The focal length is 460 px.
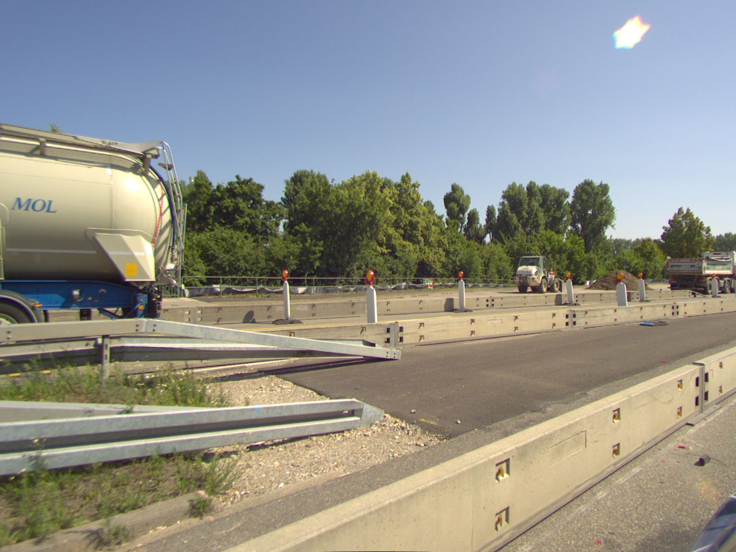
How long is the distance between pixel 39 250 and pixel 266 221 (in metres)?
26.1

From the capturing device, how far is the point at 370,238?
3357cm

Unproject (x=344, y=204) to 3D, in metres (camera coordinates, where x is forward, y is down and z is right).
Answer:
(29.99, -4.53, -1.51)

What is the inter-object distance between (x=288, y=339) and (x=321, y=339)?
63cm

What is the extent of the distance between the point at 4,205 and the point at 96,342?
3685 millimetres

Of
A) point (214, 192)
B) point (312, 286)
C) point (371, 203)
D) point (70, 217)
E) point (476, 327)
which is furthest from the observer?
point (214, 192)

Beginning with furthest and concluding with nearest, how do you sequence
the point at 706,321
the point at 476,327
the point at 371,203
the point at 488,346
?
the point at 371,203 → the point at 706,321 → the point at 476,327 → the point at 488,346

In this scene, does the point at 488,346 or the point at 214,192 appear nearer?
the point at 488,346

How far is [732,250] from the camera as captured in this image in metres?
36.2

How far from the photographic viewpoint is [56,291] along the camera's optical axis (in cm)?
821

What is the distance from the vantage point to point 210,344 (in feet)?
20.5

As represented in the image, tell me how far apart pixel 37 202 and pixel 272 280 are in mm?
19805

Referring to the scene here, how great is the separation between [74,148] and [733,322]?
58.1 ft

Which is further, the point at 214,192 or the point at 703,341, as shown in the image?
the point at 214,192

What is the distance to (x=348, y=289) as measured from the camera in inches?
1219

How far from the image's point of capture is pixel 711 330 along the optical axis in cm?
1189

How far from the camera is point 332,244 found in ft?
102

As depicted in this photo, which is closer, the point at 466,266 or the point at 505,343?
the point at 505,343

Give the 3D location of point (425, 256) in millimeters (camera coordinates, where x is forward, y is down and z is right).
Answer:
(40679, -1681, 5145)

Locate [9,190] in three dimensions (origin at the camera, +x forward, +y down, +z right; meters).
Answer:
(7.39, -1.31, -5.71)

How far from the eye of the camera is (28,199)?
7509mm

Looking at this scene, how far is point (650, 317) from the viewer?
14548 millimetres

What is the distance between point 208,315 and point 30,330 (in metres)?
8.58
